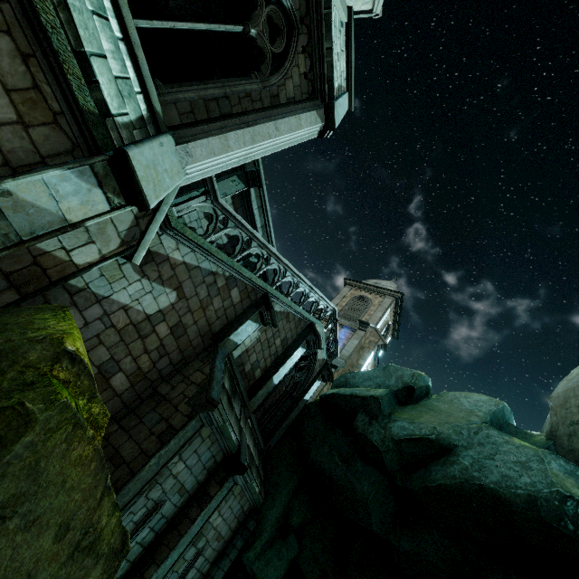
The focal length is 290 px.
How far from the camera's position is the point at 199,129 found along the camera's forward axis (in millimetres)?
5535

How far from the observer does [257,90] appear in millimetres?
6410

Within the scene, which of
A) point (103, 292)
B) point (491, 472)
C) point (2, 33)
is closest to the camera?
point (2, 33)

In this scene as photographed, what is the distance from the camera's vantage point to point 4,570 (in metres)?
1.83

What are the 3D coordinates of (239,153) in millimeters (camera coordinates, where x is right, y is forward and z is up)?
(-1106, 6379, 3000)

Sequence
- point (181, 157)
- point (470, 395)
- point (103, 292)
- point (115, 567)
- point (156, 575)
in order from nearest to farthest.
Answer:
point (115, 567) < point (181, 157) < point (103, 292) < point (156, 575) < point (470, 395)

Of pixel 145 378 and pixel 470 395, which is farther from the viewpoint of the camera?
pixel 470 395

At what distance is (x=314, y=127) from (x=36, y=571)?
30.5 ft

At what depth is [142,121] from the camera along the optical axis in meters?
4.50

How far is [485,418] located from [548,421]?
2.10 metres

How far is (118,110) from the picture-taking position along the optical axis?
3.82 meters

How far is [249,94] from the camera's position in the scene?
6.44 metres

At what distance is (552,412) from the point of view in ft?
27.2

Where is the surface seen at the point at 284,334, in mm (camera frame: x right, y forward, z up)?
(-198, 11523, -1783)

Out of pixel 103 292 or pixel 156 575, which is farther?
pixel 156 575

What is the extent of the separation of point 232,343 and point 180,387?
1912 millimetres

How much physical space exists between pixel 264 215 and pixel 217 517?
10807 mm

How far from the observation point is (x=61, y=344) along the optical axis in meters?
2.85

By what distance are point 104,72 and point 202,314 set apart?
542 centimetres

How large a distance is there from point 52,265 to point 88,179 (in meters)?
1.65

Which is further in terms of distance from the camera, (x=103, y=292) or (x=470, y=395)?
(x=470, y=395)

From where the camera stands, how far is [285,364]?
37.2ft

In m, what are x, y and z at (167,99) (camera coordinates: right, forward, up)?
(-2.10, 5.00, 3.29)
